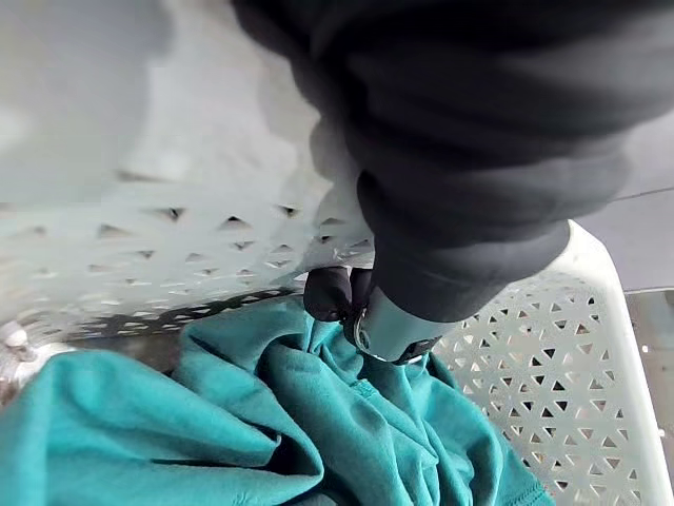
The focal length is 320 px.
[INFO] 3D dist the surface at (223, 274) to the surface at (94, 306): 4 centimeters
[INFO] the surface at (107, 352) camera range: 9 centimeters
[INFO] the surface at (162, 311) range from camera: 11 centimeters
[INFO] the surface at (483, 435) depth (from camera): 17 centimeters
